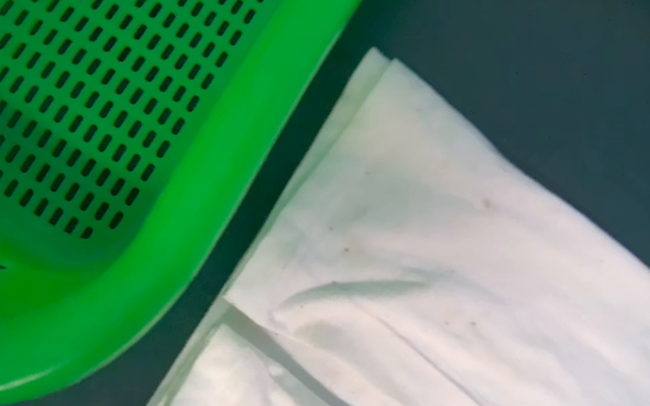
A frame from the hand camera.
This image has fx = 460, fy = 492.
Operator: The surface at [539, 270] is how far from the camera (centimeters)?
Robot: 23.0 centimeters.
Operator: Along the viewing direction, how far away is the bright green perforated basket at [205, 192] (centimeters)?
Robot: 12.4 centimeters.
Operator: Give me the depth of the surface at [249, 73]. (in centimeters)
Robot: 13.1 centimeters.
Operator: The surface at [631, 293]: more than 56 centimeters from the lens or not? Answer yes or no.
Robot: No.
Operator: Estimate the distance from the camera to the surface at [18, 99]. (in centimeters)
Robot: 20.9 centimeters.
